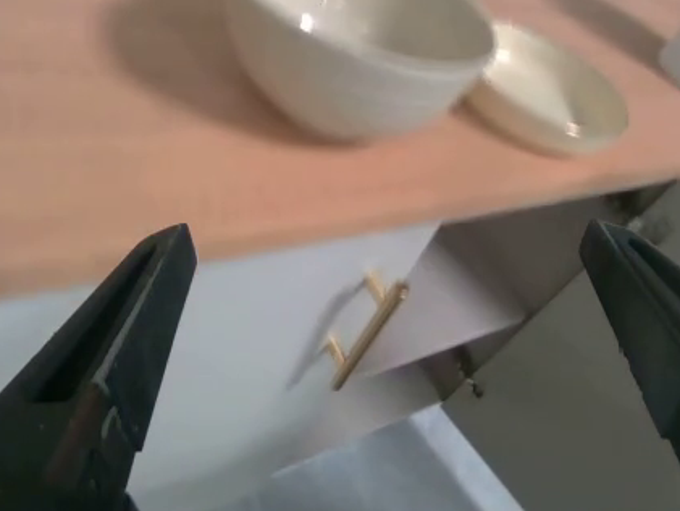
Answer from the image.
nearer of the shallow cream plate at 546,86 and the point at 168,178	the point at 168,178
